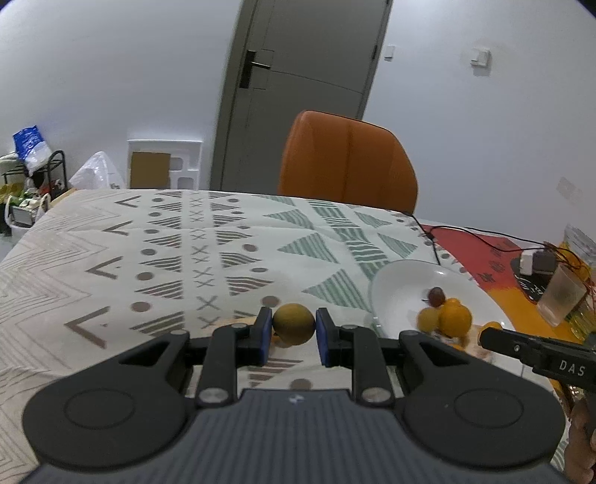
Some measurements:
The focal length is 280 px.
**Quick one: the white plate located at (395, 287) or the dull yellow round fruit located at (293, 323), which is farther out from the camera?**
the white plate

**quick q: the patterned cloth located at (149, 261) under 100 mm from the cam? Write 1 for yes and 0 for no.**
0

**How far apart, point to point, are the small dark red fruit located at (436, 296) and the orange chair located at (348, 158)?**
579 mm

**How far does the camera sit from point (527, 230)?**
672 mm

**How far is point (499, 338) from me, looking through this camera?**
158 mm

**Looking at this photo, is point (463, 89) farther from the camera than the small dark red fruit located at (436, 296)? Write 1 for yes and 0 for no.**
1

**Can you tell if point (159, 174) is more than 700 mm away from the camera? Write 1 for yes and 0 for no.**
1

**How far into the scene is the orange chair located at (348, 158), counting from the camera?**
783 mm

